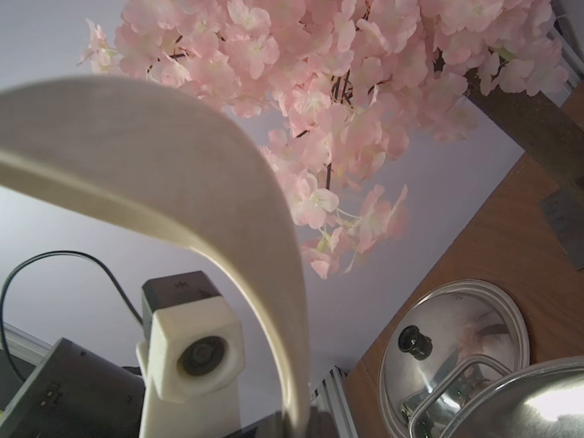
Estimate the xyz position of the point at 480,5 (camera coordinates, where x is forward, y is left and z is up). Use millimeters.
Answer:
(249, -131, 138)

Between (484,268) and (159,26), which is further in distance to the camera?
(484,268)

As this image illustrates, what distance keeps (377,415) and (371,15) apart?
0.568 m

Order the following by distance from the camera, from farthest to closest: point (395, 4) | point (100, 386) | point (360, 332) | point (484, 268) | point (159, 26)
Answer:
point (360, 332) > point (484, 268) > point (159, 26) > point (395, 4) > point (100, 386)

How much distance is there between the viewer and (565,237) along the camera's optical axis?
1.521 ft

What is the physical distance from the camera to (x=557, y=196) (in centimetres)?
50.9

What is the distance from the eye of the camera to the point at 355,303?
704 mm

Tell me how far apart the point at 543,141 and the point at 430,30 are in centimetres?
23.9

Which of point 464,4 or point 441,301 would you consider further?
point 441,301

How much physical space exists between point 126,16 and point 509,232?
58.3 centimetres

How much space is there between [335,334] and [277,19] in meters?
0.602

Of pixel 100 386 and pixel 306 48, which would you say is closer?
pixel 100 386

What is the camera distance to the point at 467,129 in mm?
327

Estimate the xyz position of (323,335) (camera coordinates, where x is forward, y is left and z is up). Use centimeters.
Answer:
(71.6, -6.8, -23.7)

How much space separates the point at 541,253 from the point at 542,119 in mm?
185

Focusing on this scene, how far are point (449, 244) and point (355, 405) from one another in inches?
13.78

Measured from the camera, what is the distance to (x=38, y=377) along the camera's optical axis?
18.0 cm

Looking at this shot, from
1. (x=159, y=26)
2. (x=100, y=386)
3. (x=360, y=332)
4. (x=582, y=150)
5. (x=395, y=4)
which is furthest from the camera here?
(x=360, y=332)

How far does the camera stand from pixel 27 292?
0.671m

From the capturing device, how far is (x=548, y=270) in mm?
461

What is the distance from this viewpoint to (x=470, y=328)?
50.6 cm

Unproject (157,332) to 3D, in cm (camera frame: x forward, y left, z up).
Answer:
(14.3, 5.9, -4.7)

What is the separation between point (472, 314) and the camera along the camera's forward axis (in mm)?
517
